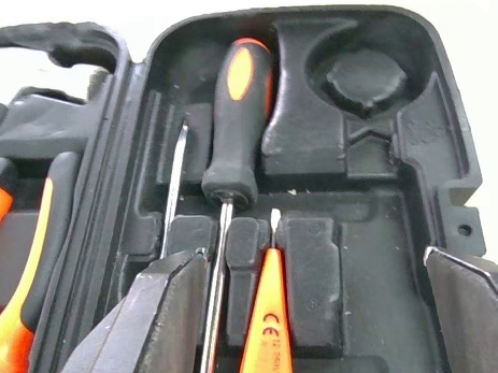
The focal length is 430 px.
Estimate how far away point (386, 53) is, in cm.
20.7
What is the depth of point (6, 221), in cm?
18.1
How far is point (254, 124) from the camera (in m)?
0.19
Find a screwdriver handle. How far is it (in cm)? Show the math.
Position in the image: (243, 100)
Edge pixels: (214, 118), (264, 125)
Size in the image = sqrt((264 - 214)**2 + (125 - 118)**2) = 50 px
Physical size ~ 2.3 cm
Depth = focal length * physical size / size in the image = 430 * 2.3 / 50 = 19.8 cm
